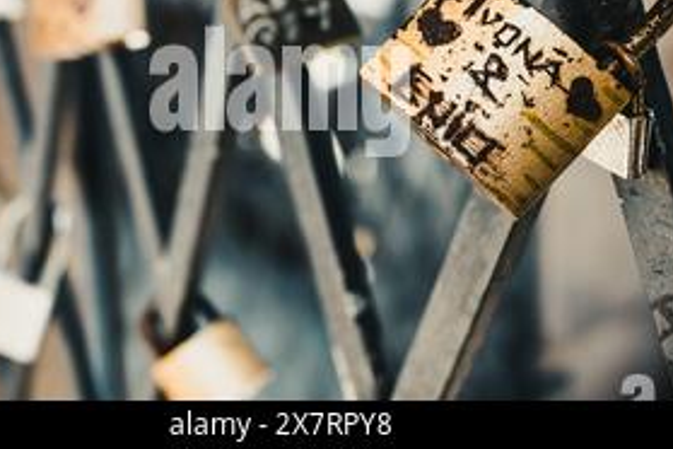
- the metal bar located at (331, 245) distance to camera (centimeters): 35
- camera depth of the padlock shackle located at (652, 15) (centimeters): 27
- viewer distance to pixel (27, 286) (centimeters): 46
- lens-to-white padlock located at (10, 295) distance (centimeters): 47
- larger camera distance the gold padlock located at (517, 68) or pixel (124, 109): pixel (124, 109)
